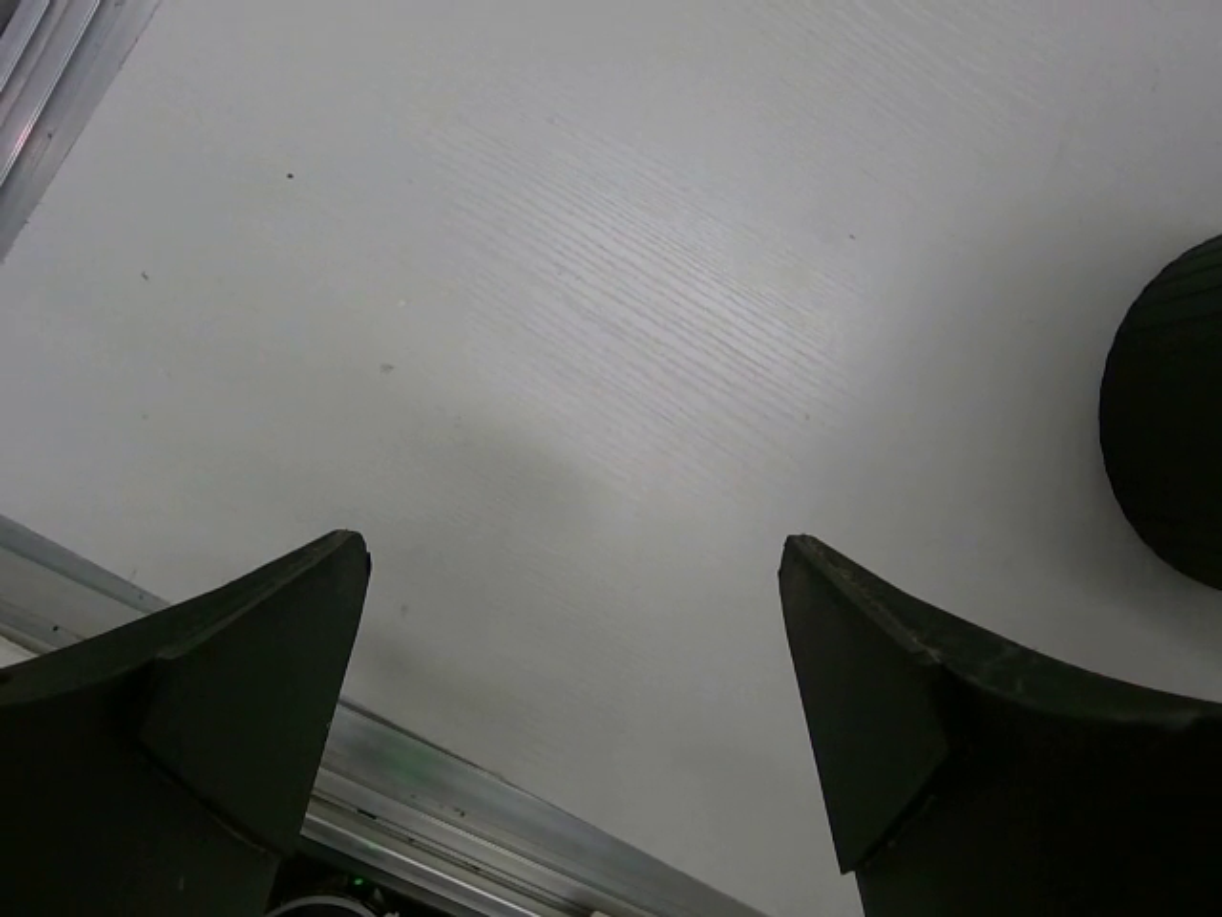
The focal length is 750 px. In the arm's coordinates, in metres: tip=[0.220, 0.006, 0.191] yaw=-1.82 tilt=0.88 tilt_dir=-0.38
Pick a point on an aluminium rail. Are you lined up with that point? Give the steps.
Aluminium rail: at (438, 812)
Spot straight below the gripper: (523, 499)
Error right in the image ~ -0.038 m
Error up in the image ~ -0.142 m
Image right, in the arm's axes = (cos(yaw), sin(yaw)) = (cos(-1.82), sin(-1.82)) = (-0.247, -0.969)
Image up, in the arm's axes = (-sin(yaw), cos(yaw)) = (0.969, -0.247)
Move = error right * image right + error up * image up = -0.038 * (-0.247, -0.969) + (-0.142) * (0.969, -0.247) = (-0.128, 0.072) m
Target = tip + move = (0.220, 0.006) + (-0.128, 0.072) = (0.092, 0.078) m
Distance to move = sqrt((-0.128)**2 + 0.072**2) = 0.147 m
Lined up (within 0.02 m)? 0.147 >= 0.02, so no
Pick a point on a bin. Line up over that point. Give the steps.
Bin: at (1175, 430)
Spot straight below the gripper: (523, 499)
Error right in the image ~ 0.272 m
Error up in the image ~ 0.031 m
Image right, in the arm's axes = (cos(yaw), sin(yaw)) = (cos(-1.82), sin(-1.82)) = (-0.247, -0.969)
Image up, in the arm's axes = (-sin(yaw), cos(yaw)) = (0.969, -0.247)
Move = error right * image right + error up * image up = 0.272 * (-0.247, -0.969) + 0.031 * (0.969, -0.247) = (-0.037, -0.271) m
Target = tip + move = (0.220, 0.006) + (-0.037, -0.271) = (0.183, -0.265) m
Distance to move = sqrt((-0.037)**2 + (-0.271)**2) = 0.274 m
Lined up already (within 0.02 m)? 0.274 >= 0.02, so no
